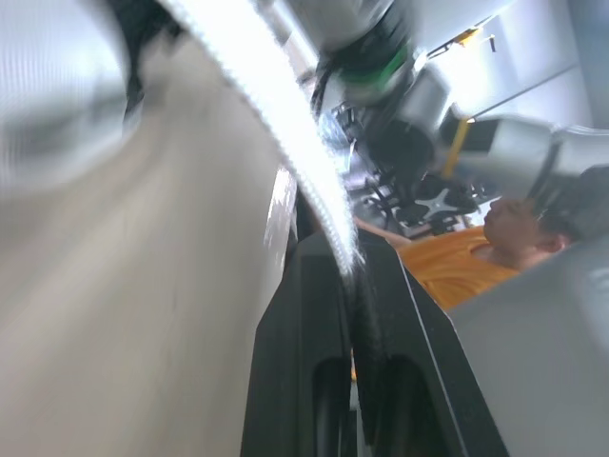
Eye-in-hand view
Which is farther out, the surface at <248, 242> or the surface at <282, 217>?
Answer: The surface at <282, 217>.
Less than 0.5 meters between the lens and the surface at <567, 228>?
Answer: Yes.
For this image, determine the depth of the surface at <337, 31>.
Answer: Approx. 0.249 meters.
